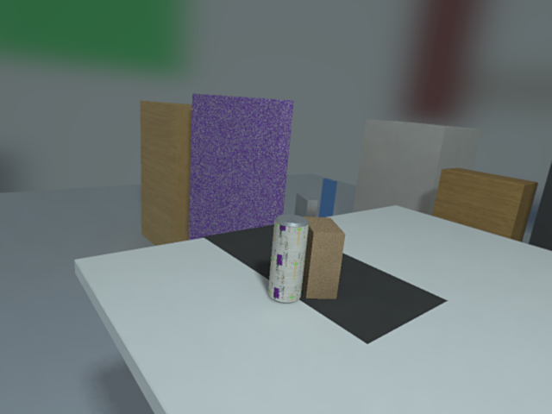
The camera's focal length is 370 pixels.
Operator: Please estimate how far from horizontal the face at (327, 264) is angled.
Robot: 90°
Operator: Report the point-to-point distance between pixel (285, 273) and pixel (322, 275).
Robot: 6.8 centimeters
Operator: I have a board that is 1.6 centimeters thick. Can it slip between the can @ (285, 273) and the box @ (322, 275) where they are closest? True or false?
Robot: False
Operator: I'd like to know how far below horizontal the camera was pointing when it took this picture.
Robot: 15°
